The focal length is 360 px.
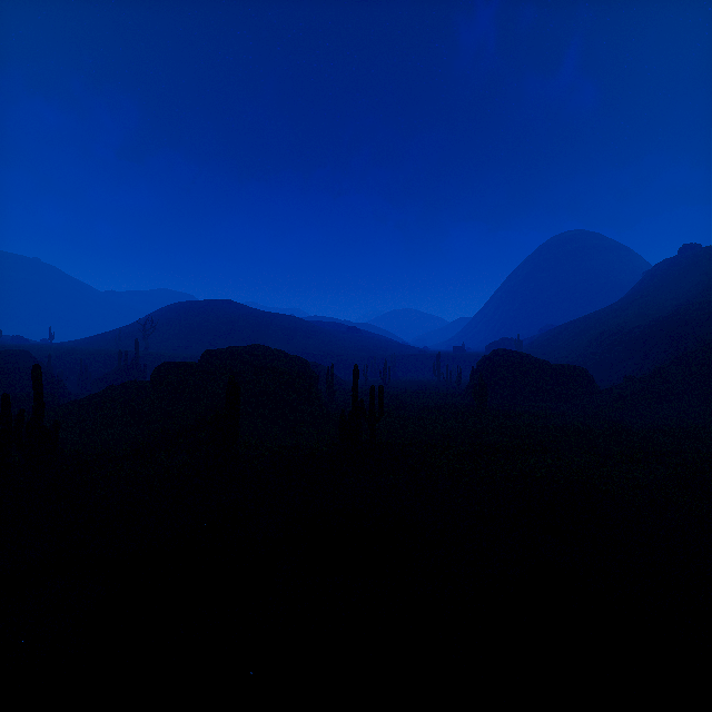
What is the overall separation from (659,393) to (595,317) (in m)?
49.5

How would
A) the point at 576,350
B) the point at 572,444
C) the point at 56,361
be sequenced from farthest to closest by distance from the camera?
the point at 576,350, the point at 56,361, the point at 572,444

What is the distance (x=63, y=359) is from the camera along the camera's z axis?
5178cm

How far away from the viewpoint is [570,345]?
206 feet

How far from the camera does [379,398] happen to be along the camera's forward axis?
14.7 metres

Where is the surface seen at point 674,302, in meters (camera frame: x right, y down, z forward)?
(50.50, -8.55, 56.41)

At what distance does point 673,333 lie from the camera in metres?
39.3

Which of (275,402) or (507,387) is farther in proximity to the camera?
(507,387)

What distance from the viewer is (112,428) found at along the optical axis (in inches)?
762

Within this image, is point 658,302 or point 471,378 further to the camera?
point 658,302

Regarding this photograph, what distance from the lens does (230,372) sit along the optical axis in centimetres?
2584

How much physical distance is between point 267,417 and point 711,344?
125 feet

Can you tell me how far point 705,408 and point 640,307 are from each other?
45593 mm

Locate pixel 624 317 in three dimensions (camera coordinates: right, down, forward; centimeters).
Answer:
(4422, -632, 5859)

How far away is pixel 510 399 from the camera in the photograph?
33625 mm

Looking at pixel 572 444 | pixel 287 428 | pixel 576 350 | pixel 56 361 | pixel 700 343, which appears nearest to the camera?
pixel 572 444

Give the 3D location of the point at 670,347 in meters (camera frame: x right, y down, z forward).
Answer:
(31.86, -0.85, 36.09)

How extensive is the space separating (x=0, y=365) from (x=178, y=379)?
26.3 m

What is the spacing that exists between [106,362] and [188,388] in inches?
1610

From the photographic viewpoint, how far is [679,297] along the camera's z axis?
188ft

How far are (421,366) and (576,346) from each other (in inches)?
1178

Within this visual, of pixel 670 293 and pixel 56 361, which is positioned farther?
pixel 670 293

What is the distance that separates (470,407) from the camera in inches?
1123
